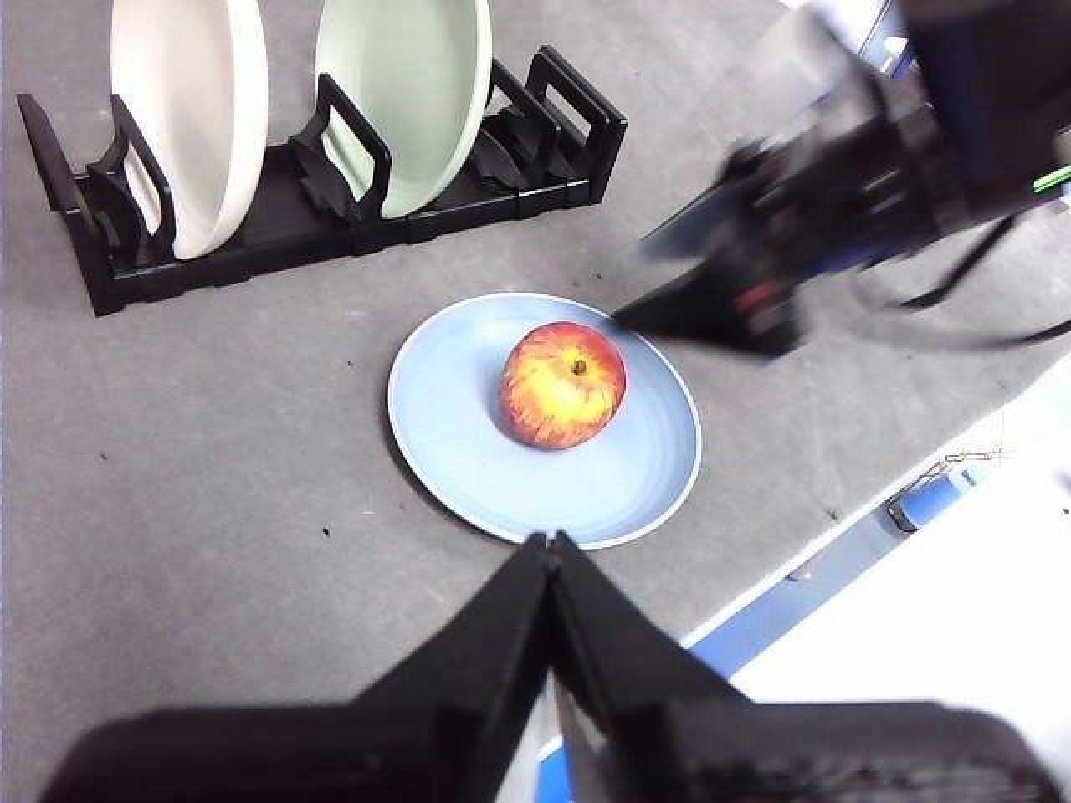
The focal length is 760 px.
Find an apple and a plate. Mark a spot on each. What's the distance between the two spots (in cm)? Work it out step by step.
Apple: pixel (563, 375), depth: about 44.4 cm
Plate: pixel (608, 489), depth: about 46.1 cm
Offset across the image: about 7.4 cm
Depth offset = 46.1 - 44.4 = 1.7 cm
Total distance = sqrt(offset across the image^2 + depth offset^2) = sqrt(7.4^2 + 1.7^2) = 7.6 cm
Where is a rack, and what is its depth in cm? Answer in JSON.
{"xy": [529, 166], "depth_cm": 61.9}
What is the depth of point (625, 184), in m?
0.68
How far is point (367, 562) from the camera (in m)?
0.40
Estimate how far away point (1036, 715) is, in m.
0.45
